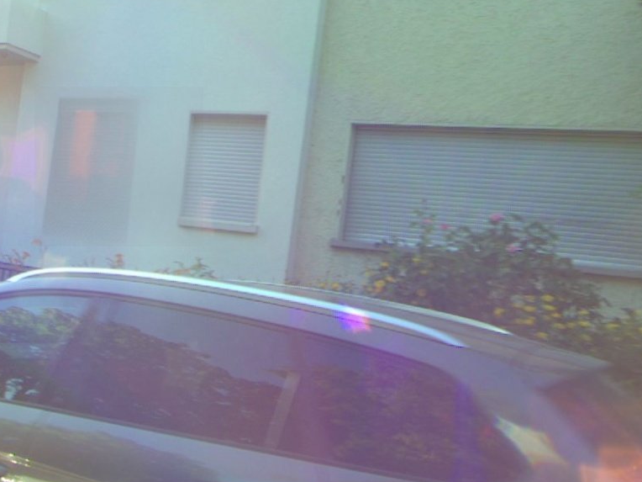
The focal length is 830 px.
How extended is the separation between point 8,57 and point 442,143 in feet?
20.5

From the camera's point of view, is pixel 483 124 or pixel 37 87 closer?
pixel 483 124

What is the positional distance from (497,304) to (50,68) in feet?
25.1

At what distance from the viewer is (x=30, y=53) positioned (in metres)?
11.4

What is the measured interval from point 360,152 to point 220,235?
1.95 m

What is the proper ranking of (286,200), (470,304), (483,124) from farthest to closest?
(286,200) > (483,124) > (470,304)

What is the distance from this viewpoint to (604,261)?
29.1 ft

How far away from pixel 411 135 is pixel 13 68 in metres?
6.17

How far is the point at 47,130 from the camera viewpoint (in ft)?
37.6

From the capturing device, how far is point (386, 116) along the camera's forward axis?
970 centimetres

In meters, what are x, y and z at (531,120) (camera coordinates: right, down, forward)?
(2.13, -1.20, 9.11)

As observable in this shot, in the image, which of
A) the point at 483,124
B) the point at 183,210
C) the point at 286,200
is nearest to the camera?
the point at 483,124

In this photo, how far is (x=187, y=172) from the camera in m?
10.6

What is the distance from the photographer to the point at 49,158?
1135 cm

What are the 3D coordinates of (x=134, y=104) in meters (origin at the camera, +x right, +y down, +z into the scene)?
(-2.51, -1.76, 10.89)

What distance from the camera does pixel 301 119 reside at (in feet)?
32.6

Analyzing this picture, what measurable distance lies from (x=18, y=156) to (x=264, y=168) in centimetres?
403

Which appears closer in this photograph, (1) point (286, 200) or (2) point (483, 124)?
(2) point (483, 124)

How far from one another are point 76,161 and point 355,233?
13.8 ft

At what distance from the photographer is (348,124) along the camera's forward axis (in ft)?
32.4

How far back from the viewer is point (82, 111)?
1122 cm

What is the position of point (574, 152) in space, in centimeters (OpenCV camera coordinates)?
(255, -87, 909)
